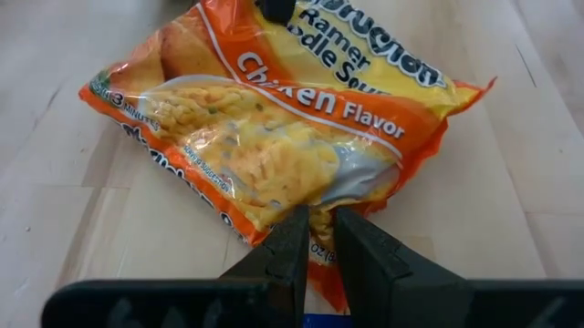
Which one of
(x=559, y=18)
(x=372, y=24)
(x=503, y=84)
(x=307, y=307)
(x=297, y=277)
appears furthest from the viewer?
(x=559, y=18)

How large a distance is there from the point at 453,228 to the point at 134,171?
0.142 meters

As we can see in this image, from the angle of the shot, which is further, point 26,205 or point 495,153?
point 495,153

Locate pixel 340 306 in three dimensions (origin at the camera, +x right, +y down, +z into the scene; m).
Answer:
(0.016, 0.050, 0.105)

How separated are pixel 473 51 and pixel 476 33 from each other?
0.065 ft

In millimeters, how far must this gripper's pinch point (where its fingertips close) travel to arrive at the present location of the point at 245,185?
31

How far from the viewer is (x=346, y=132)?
0.378 ft

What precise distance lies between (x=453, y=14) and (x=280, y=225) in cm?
20.0

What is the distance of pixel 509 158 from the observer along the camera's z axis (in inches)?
5.64

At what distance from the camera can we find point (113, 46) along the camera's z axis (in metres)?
0.173

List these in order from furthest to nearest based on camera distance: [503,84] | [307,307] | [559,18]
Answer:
[559,18]
[503,84]
[307,307]

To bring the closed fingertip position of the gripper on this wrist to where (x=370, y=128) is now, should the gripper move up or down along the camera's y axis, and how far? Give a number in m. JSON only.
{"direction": "up", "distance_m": 0.034}

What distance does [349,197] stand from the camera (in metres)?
0.109

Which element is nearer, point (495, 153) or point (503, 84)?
point (495, 153)

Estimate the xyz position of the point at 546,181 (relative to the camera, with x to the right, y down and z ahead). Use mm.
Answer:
(118, 7, 137)

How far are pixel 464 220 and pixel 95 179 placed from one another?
0.534ft

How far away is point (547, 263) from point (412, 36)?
0.465 feet

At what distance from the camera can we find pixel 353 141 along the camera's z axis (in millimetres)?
113

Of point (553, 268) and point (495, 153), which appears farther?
point (495, 153)

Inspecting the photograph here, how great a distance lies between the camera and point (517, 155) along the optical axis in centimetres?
14.4

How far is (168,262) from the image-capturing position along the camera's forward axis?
0.375ft

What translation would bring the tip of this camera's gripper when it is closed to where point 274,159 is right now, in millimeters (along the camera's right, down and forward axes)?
(-18, -22, 0)

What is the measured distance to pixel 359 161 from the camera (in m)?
0.109

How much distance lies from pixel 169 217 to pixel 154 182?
0.061ft

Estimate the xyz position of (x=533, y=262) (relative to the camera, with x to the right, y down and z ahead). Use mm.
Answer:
(97, 39, 119)

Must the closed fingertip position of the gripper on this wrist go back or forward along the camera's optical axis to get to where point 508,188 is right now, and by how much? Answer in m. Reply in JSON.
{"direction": "forward", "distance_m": 0.026}

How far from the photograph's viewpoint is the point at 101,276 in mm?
111
